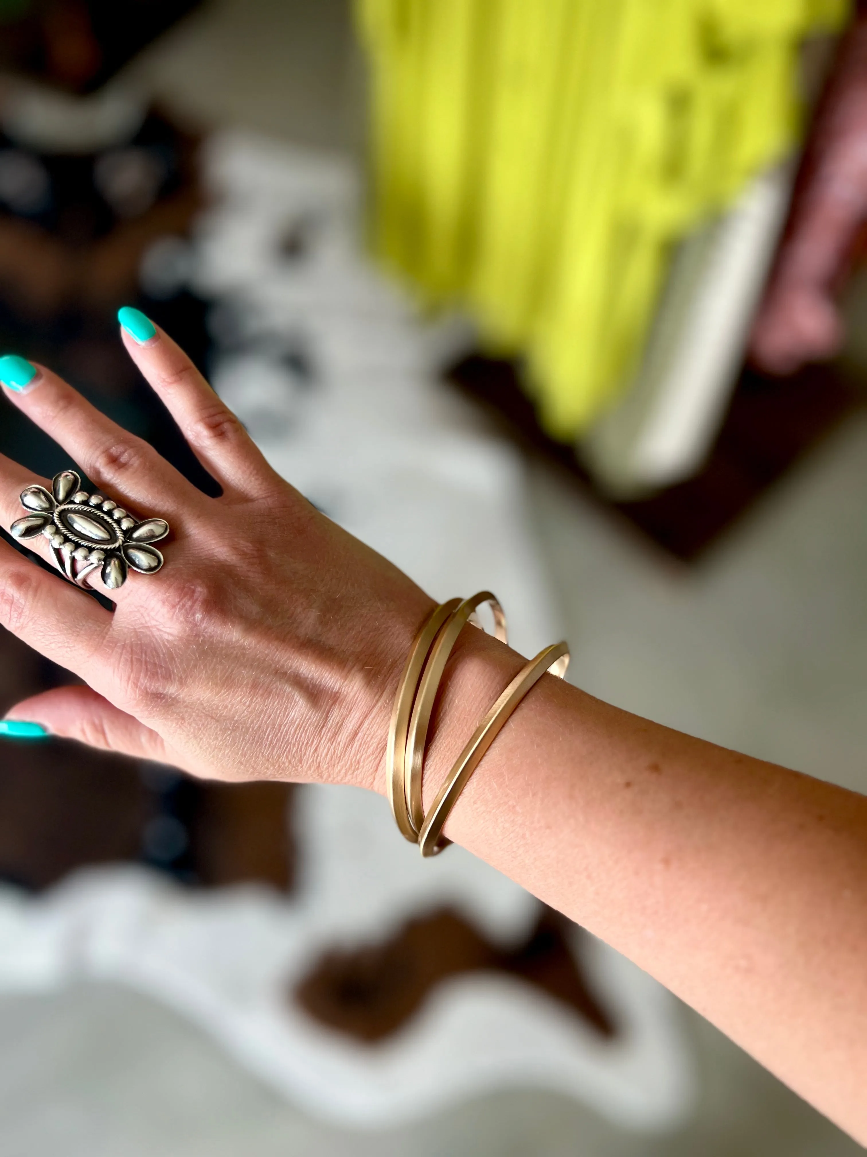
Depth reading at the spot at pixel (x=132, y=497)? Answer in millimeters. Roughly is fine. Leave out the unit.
308
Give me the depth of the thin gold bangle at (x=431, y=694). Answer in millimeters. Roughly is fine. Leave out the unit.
295
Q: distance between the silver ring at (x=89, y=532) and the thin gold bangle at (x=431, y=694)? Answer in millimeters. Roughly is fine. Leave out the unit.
93
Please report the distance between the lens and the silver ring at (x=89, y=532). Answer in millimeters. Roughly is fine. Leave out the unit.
296
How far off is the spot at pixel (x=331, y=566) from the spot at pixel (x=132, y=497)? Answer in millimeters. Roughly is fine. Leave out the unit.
54
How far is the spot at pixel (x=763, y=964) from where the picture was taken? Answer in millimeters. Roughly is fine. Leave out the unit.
267
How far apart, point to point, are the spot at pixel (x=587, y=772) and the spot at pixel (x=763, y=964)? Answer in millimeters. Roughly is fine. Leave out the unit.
58
